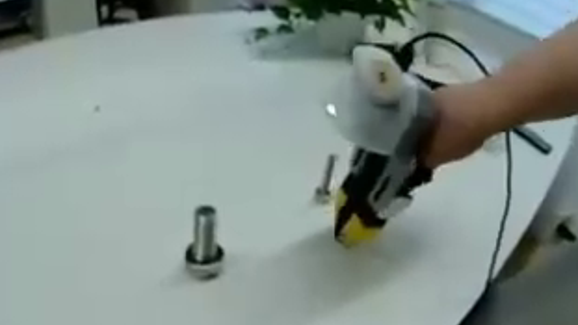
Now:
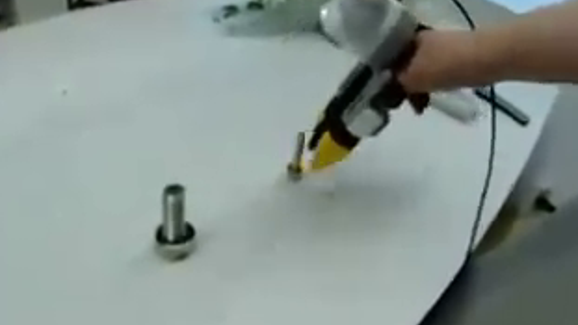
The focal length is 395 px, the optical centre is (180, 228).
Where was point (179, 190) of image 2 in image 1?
[210, 211]
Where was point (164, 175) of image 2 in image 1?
[193, 196]
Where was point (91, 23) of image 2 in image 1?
[122, 41]
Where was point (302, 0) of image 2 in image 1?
[330, 26]
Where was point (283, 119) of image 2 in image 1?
[311, 143]
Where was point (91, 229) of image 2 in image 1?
[121, 246]
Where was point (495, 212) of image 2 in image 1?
[515, 241]
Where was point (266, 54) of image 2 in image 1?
[295, 78]
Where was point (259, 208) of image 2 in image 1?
[286, 232]
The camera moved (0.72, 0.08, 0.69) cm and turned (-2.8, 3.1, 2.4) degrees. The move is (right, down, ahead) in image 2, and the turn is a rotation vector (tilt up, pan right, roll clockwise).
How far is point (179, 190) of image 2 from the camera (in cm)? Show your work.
Match in image 1: (210, 211)
Lens distortion: small
Corrected for the turn = (210, 211) rotated by (2.8, -3.1, -2.4) degrees = (187, 191)
Parallax in x = 187 - 179 = 8 px, too small to triangulate
Estimated depth ≈ 31.7 cm
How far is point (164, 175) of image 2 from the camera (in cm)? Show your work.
Match in image 1: (193, 196)
Lens distortion: small
Corrected for the turn = (193, 196) rotated by (2.8, -3.1, -2.4) degrees = (170, 176)
Parallax in x = 170 - 164 = 6 px, too small to triangulate
Estimated depth ≈ 43.7 cm
